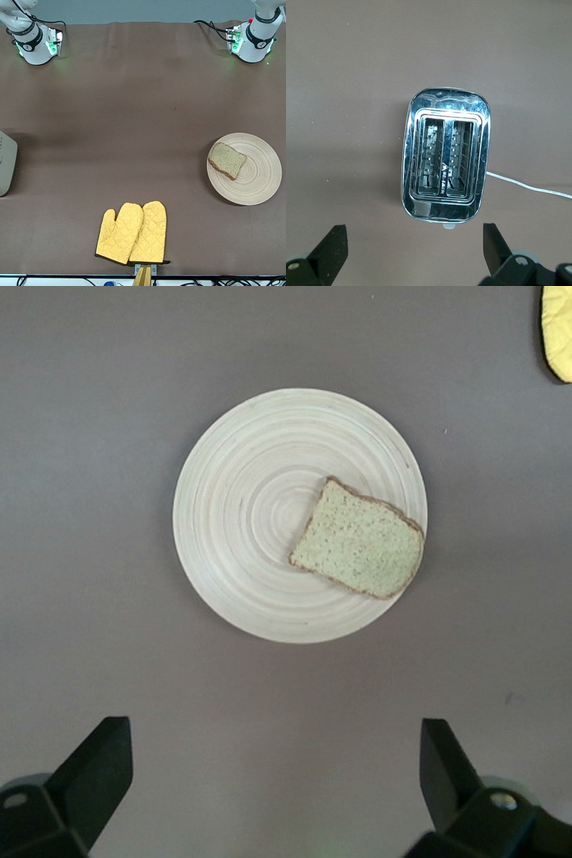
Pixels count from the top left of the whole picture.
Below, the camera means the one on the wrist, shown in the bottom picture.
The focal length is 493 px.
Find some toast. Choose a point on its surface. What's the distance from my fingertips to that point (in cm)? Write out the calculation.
Where the fingertips would meet: at (276, 747), depth ≈ 16.4 cm
Toast: at (359, 539), depth ≈ 59.5 cm
Ahead = object depth - fingertip depth = 59.5 - 16.4 = 43.1 cm
Right of the fingertips ≈ 7.4 cm
Down from the fingertips ≈ -8.8 cm
Distance = sqrt(ahead^2 + right^2 + down^2) = sqrt(43.1^2 + 7.4^2 + (-8.8)^2) = 44.6 cm
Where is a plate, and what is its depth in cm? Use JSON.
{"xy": [240, 532], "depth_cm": 60.9}
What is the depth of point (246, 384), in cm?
59.0
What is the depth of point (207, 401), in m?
0.590
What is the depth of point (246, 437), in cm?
57.6
